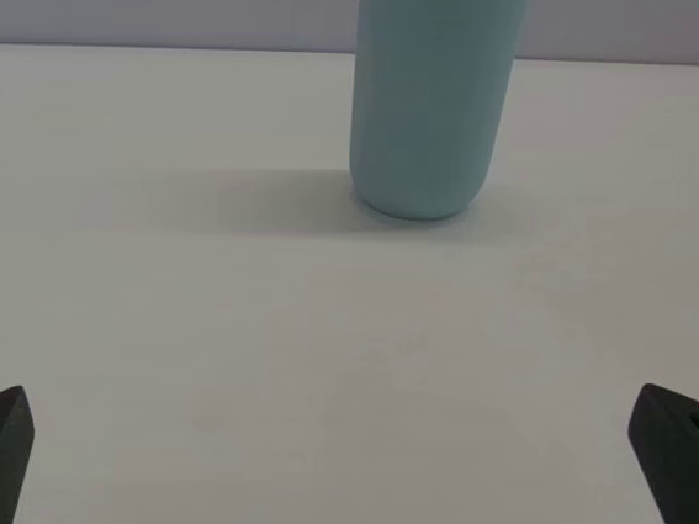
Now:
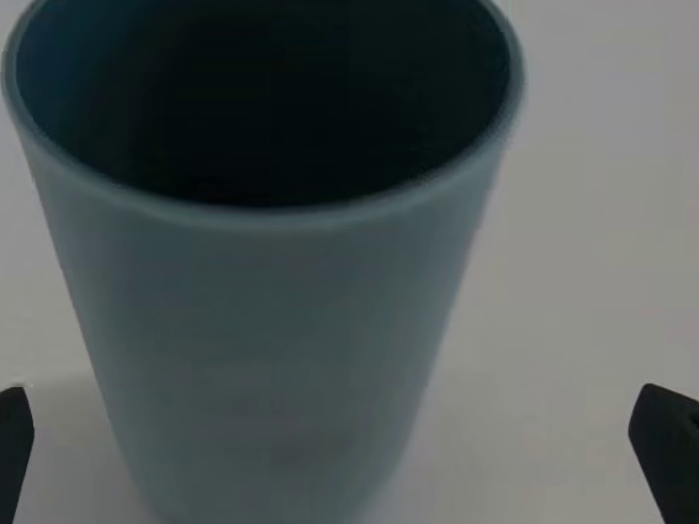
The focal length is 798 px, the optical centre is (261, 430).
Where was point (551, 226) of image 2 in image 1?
[603, 150]
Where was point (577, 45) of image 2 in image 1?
[640, 89]
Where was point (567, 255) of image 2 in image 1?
[610, 161]
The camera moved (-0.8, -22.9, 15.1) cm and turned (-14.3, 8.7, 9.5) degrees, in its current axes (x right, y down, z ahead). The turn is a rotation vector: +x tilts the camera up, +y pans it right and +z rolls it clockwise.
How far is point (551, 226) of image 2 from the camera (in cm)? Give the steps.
Same point in image 1: (603, 150)
Lens distortion: small
Corrected for the turn = (603, 150) rotated by (14.3, -8.7, -9.5) degrees = (432, -128)
Disparity in y = -128 - 226 = -354 px
Pixels from centre = -128 - 430 = -558 px
Depth = (focal length * move down - pixels from centre * move ahead) / disparity = (798 * (-22.9) - (-558) * 15.1) / (-354) = (-18274.2 - (-8425.8)) / (-354) = -9848.4 / (-354) = 27.8 cm
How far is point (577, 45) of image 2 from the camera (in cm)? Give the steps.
Same point in image 1: (640, 89)
Lens distortion: small
Corrected for the turn = (640, 89) rotated by (14.3, -8.7, -9.5) degrees = (465, -208)
Disparity in y = -208 - 45 = -253 px
Pixels from centre = -208 - 430 = -638 px
Depth = (focal length * move down - pixels from centre * move ahead) / disparity = (798 * (-22.9) - (-638) * 15.1) / (-253) = (-18274.2 - (-9633.8)) / (-253) = -8640.4 / (-253) = 34.2 cm
